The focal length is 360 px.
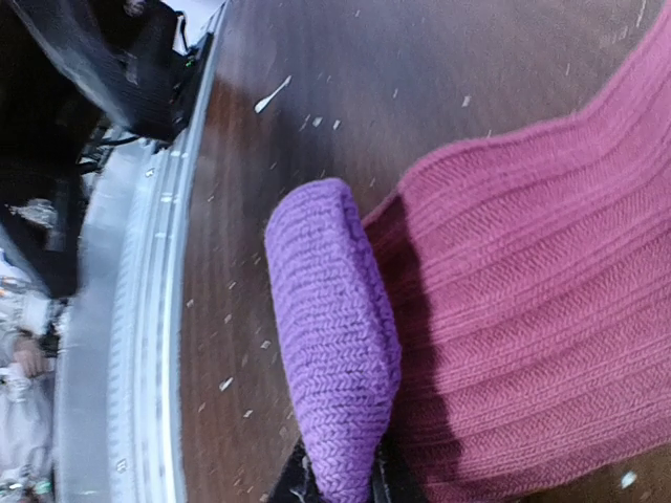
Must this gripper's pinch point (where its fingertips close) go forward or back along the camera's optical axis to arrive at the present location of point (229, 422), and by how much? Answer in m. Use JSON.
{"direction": "forward", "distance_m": 0.046}

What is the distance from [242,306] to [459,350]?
0.348 ft

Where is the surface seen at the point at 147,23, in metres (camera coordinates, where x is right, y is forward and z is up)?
(-0.065, 0.092, 0.076)

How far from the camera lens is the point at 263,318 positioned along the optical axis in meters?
0.141

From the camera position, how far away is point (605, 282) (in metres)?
0.060

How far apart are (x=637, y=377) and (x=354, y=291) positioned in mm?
62

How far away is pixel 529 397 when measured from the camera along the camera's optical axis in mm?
62

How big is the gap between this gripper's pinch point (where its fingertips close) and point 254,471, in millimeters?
57

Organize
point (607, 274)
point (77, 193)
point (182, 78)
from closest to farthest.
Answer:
point (607, 274) → point (77, 193) → point (182, 78)

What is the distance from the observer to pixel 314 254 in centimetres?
7.7

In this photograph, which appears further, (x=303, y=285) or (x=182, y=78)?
(x=182, y=78)

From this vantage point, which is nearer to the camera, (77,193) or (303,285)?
(303,285)

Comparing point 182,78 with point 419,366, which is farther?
point 182,78

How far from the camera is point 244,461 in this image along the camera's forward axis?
0.125 m

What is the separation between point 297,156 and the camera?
0.159m

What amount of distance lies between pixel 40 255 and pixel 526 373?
131 millimetres

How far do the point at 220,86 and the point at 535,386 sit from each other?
300 mm

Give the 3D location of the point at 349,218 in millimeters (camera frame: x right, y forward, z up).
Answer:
(2, 79, 7)

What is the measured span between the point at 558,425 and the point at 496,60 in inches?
4.36

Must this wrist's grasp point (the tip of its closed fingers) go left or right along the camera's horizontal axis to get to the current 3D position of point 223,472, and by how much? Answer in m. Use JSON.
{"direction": "left", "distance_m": 0.054}

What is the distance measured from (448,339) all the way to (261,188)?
125 mm

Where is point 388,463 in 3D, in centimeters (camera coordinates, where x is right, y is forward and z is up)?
(1.1, 7.0, -4.8)

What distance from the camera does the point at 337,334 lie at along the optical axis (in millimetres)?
71

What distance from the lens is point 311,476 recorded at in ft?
0.222

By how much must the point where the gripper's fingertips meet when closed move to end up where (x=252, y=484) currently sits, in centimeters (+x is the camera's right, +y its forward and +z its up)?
(-3.7, 2.7, -4.0)

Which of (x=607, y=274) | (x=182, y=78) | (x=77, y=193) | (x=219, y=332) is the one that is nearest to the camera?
(x=607, y=274)

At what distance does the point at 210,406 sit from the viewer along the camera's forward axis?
0.151 m
